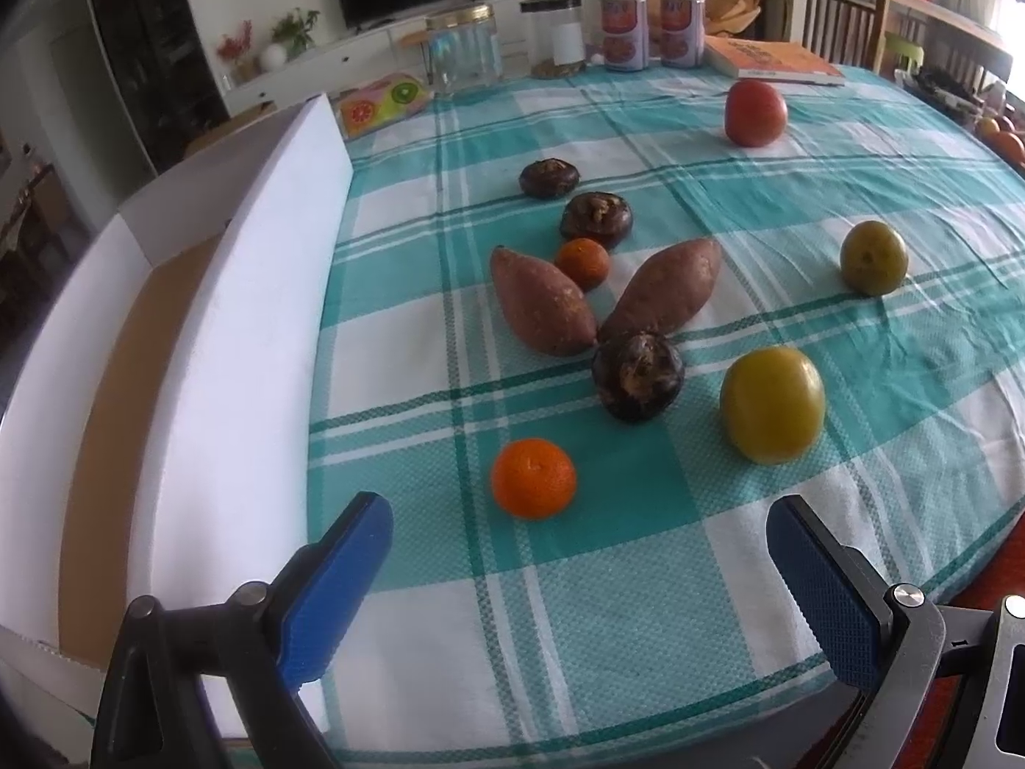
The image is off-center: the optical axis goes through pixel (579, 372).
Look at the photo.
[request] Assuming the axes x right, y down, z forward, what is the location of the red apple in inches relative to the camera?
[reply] (6.3, -9.0, 13.2)
